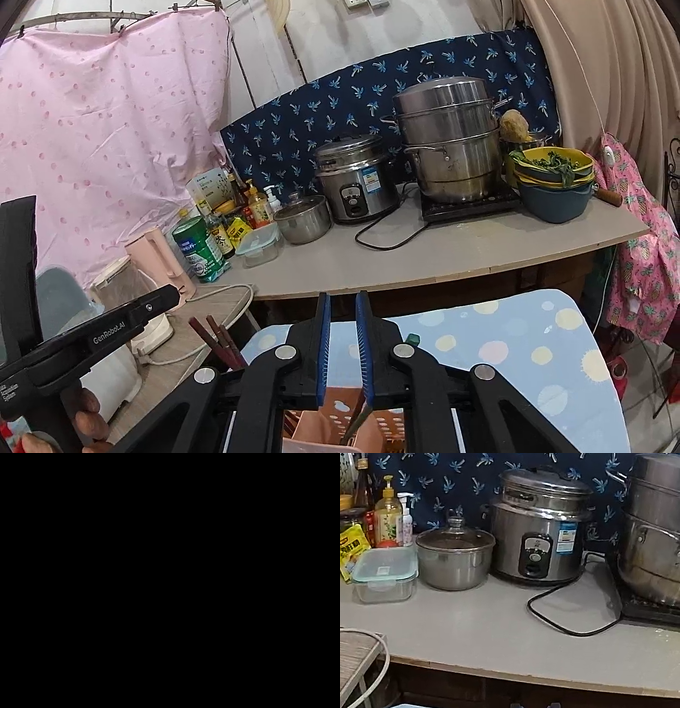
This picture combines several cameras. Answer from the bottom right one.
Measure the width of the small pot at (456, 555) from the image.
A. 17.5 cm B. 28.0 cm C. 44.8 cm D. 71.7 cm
A
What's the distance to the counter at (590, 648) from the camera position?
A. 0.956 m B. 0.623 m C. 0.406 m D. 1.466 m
B
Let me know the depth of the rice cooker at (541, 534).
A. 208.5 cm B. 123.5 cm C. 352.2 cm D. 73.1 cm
D
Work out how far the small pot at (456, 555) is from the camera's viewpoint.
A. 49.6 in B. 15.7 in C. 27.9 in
C
